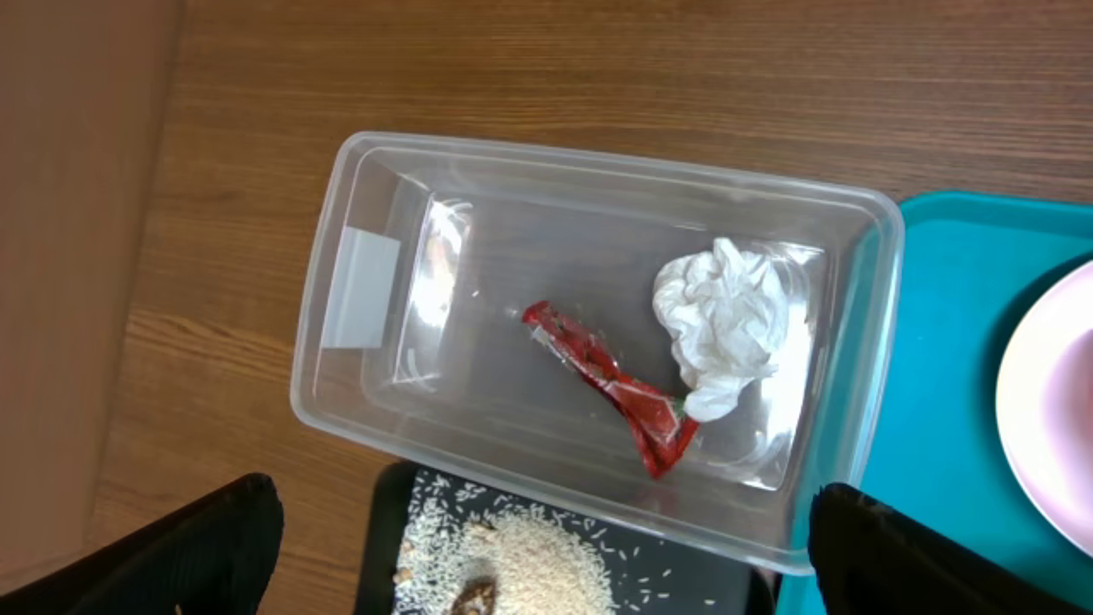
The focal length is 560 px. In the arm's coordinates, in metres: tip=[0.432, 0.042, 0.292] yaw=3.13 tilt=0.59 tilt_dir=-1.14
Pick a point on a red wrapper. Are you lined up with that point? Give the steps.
Red wrapper: at (661, 427)
Where the gripper would land: (661, 393)
Gap right in the picture ≈ 0.000 m
Gap up in the picture ≈ -0.022 m
Picture right, in the arm's axes = (cos(yaw), sin(yaw)) = (cos(3.13), sin(3.13)) = (-1.000, 0.012)
Picture up, in the arm's axes = (-sin(yaw), cos(yaw)) = (-0.012, -1.000)
Move = gap right * picture right + gap up * picture up = 0.000 * (-1.000, 0.012) + (-0.022) * (-0.012, -1.000) = (0.000, 0.022) m
Goal = tip + move = (0.432, 0.042) + (0.000, 0.022) = (0.432, 0.064) m
Length of the move = sqrt(0.000^2 + 0.022^2) = 0.022 m
Lined up (within 0.02 m)? 0.022 >= 0.02, so no
